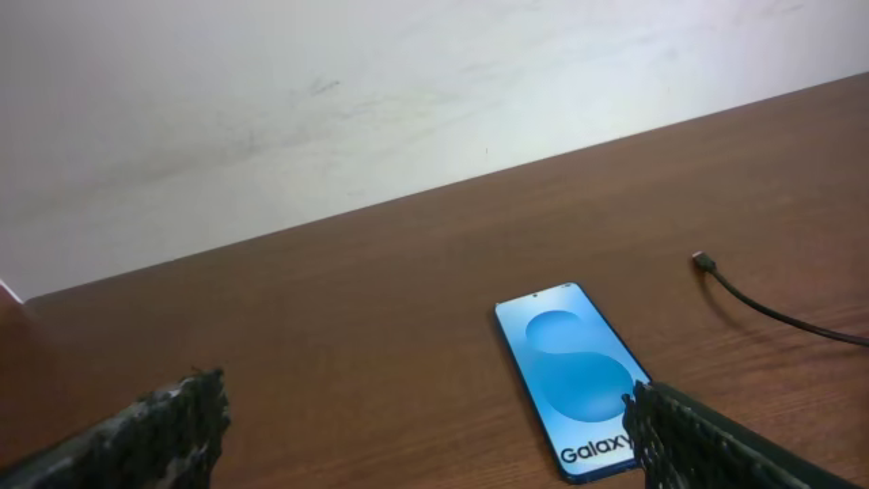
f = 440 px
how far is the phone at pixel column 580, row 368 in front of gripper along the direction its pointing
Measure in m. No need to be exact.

Measured along the approach axis, the fingertips are short of the phone at pixel column 580, row 368 by 0.16 meters.

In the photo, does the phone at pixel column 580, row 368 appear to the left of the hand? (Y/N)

N.

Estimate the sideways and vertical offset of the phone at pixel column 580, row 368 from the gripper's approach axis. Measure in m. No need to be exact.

The in-plane displacement from the gripper axis to the phone at pixel column 580, row 368 amounts to 0.10 meters right and 0.14 meters down.

